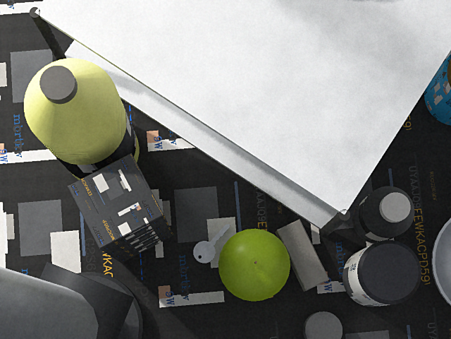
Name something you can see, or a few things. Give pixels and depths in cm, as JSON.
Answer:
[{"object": "key", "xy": [208, 247], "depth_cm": 107.2}, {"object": "block", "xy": [302, 255], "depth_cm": 104.4}]

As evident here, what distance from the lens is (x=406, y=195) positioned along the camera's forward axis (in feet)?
3.261

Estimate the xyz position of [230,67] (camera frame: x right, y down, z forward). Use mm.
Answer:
(5, -102, 932)

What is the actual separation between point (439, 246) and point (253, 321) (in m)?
0.228

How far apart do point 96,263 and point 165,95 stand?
248 mm

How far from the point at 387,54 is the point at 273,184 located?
22.3cm

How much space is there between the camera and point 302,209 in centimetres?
107.5

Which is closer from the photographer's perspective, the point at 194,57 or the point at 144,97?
the point at 194,57

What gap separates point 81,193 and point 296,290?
312 millimetres

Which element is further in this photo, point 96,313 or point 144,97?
point 144,97

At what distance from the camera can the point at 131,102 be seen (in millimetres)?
1093

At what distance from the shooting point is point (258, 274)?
99.9 cm

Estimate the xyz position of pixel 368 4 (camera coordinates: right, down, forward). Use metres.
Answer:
(0.145, -0.167, 0.944)

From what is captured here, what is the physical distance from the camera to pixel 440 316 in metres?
1.065

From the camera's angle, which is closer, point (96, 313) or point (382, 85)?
point (96, 313)

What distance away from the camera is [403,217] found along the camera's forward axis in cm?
95.9

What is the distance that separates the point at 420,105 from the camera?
3.627 ft

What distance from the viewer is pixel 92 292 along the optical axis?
0.867 meters
